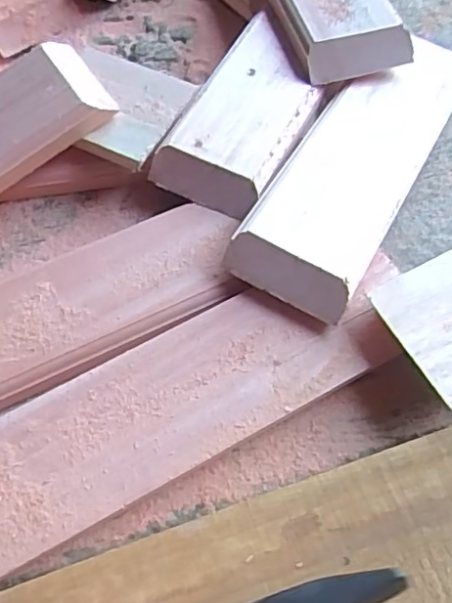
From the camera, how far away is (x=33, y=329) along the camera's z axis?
51.3 centimetres

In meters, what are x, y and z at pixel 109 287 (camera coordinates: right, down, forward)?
(-0.103, -0.012, 0.530)

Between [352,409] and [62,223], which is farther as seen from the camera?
[62,223]

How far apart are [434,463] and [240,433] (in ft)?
0.48

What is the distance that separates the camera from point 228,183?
0.56 m

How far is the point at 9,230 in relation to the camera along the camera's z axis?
1.967 ft

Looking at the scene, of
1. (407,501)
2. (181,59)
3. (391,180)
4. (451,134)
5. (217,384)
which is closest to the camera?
(407,501)

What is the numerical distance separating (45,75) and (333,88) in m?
0.28

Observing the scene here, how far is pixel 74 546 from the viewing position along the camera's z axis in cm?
46.1

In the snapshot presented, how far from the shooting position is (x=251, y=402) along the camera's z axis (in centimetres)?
48.2

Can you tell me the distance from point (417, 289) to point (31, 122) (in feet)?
1.23

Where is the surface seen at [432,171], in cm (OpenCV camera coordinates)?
(21.0, -13.2, 61.3)

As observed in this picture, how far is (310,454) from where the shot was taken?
19.38 inches

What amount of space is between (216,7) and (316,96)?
0.766ft

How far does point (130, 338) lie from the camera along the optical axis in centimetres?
51.1

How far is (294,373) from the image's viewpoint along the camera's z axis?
1.615 feet

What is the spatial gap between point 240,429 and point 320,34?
38.9 cm

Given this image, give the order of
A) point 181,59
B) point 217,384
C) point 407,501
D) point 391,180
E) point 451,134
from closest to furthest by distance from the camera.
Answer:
point 407,501
point 217,384
point 391,180
point 451,134
point 181,59

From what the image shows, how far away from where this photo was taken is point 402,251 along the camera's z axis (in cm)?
57.3

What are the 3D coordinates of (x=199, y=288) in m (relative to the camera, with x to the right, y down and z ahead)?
(-0.024, -0.011, 0.528)

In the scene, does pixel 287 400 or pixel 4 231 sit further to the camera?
pixel 4 231

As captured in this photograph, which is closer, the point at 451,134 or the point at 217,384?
the point at 217,384

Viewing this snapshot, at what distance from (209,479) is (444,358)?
8.11 inches
